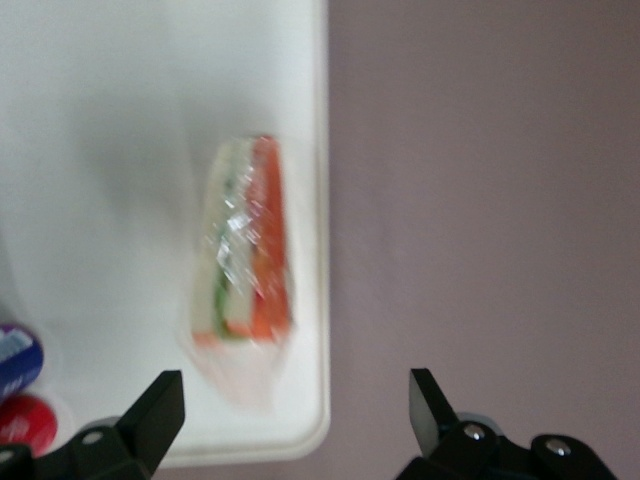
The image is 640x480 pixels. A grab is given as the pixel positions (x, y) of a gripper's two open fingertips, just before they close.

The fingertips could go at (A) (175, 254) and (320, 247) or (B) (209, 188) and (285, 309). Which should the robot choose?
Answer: A

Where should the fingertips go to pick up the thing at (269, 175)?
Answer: [[193, 242], [303, 239]]

